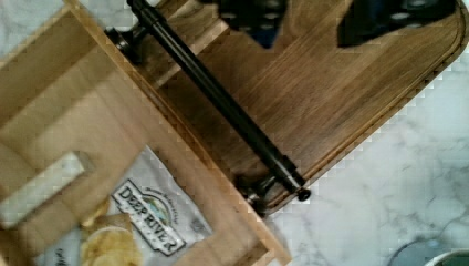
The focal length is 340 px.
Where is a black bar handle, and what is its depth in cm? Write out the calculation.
Position in the image: (282, 169)
Opposite edges: (212, 103), (226, 91)
Size in pixels = √((226 - 212)² + (103 - 91)²) = 18 px
Real size ≈ 1.9 cm
Distance from the camera = focal length × real size / size in pixels = 340 × 1.9 / 18 = 35.9 cm
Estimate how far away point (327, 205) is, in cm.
43.2
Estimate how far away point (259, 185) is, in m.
0.348
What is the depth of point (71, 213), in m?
0.428
